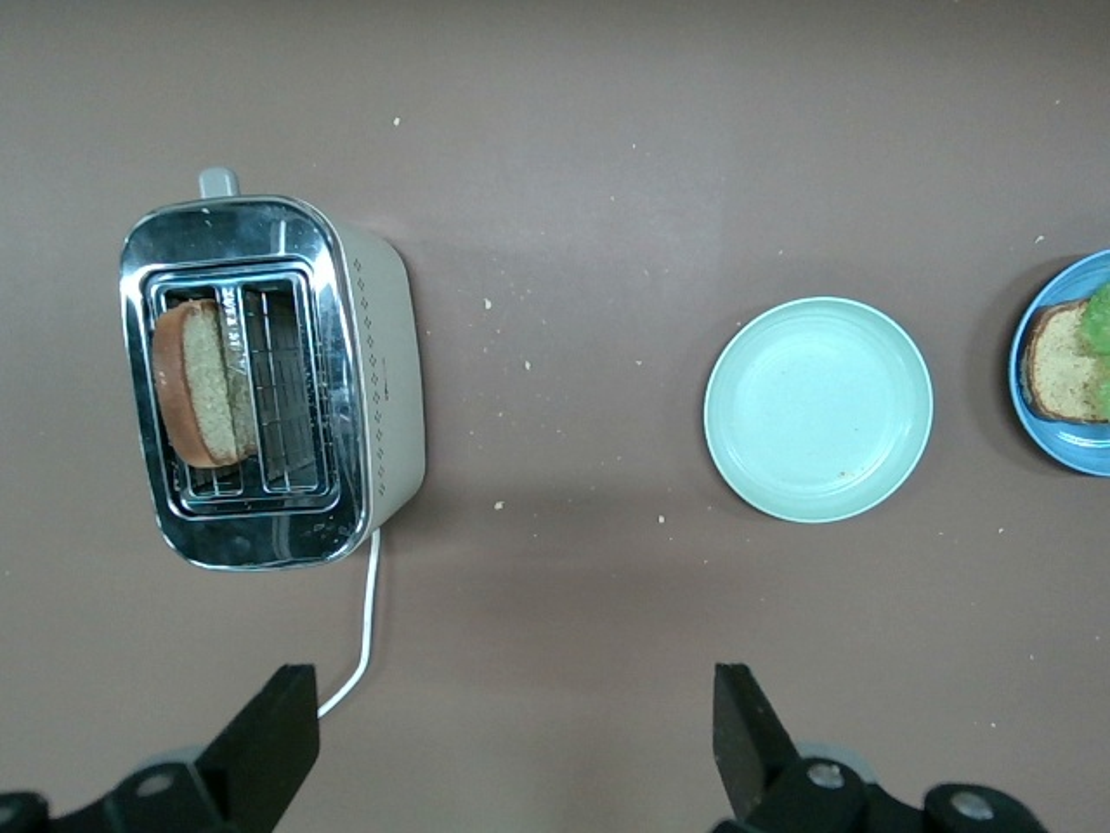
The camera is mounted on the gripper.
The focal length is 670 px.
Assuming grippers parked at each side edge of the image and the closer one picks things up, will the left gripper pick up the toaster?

yes

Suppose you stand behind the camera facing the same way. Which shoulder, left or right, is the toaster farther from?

right

